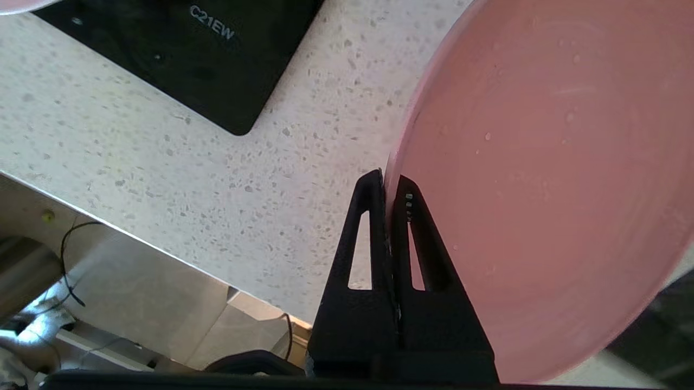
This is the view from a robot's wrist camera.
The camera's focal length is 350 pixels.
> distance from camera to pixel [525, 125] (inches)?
6.4
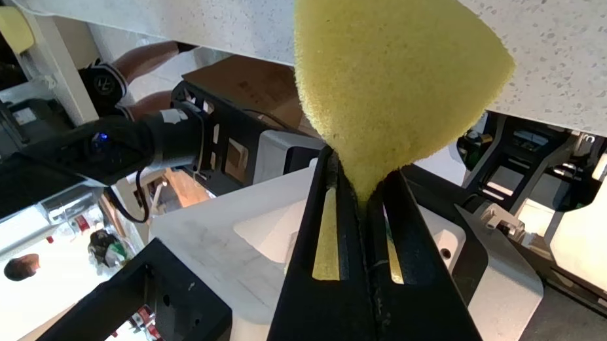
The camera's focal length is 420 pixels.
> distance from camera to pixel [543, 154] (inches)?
35.3
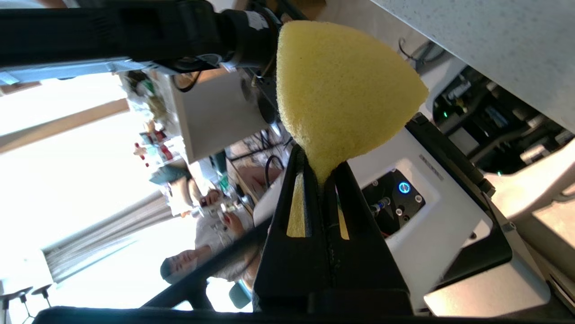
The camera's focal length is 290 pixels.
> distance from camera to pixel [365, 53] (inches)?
4.4
